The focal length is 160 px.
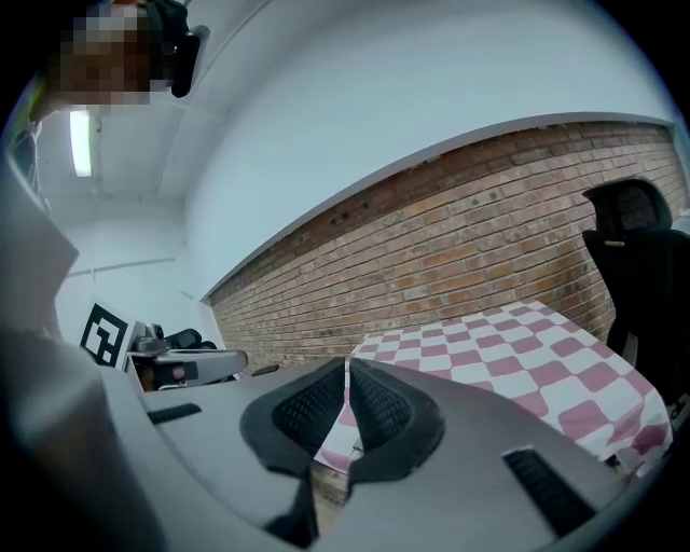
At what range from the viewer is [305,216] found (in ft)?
2.550

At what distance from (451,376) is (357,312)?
555 millimetres

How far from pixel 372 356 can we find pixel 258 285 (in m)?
1.073

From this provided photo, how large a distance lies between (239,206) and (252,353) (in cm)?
142.9

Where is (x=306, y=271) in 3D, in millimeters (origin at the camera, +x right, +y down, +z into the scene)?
(-241, -31, 967)

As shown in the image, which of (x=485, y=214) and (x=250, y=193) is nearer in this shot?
(x=485, y=214)

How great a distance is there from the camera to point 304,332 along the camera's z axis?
1.055m

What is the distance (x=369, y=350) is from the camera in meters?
0.640

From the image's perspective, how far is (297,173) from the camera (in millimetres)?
741

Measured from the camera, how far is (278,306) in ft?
3.763

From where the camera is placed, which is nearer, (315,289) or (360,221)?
(360,221)

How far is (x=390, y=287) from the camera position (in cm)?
74.3

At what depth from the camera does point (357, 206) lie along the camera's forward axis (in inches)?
29.93

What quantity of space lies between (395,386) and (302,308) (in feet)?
3.367

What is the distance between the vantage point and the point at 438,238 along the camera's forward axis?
619mm

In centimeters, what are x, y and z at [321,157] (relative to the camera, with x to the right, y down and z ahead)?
(-11.7, -55.8, 66.4)

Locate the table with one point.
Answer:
[518, 346]

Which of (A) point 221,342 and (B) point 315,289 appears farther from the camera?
(A) point 221,342
